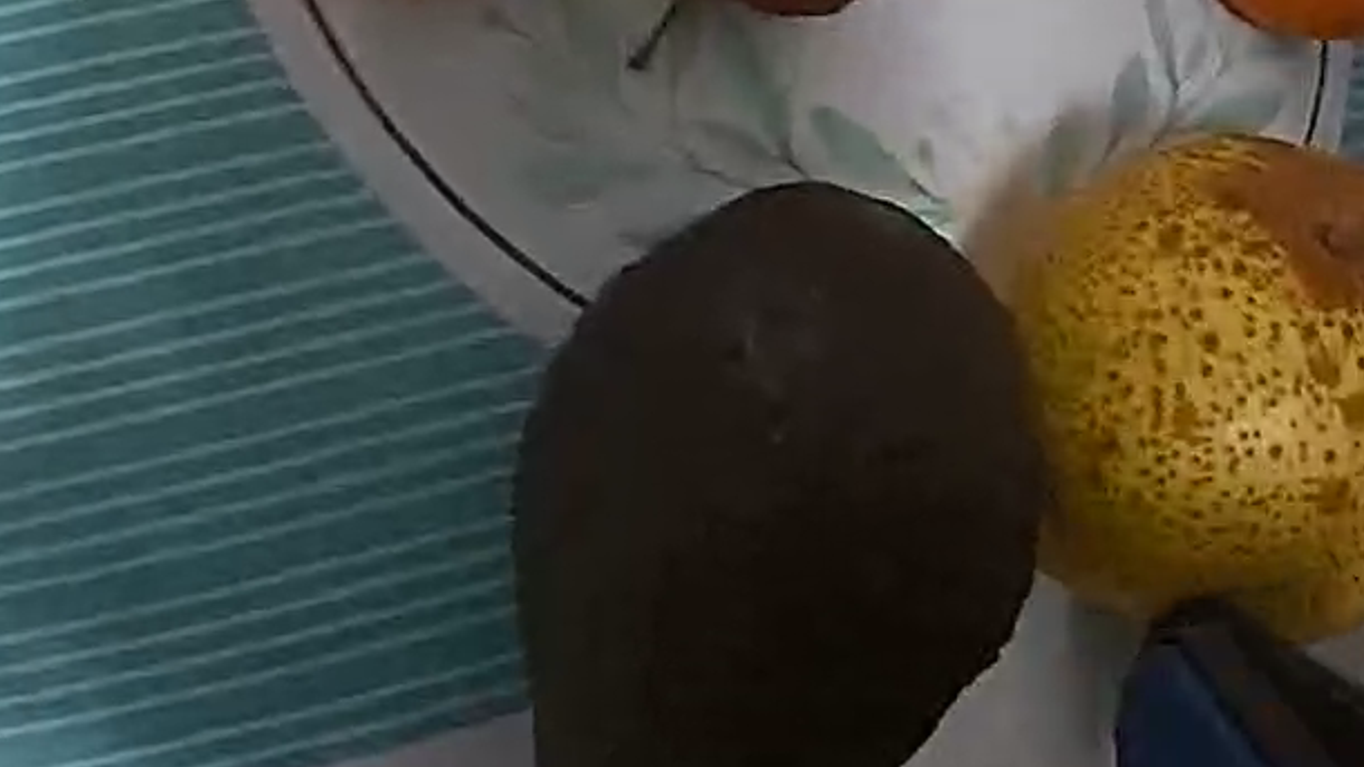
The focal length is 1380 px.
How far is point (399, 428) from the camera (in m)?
0.166
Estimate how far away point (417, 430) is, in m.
0.167
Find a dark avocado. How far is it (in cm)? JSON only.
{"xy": [774, 506], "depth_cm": 12.2}
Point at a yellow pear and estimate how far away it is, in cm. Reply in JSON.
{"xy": [1260, 343], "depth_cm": 13.7}
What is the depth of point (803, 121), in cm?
18.7
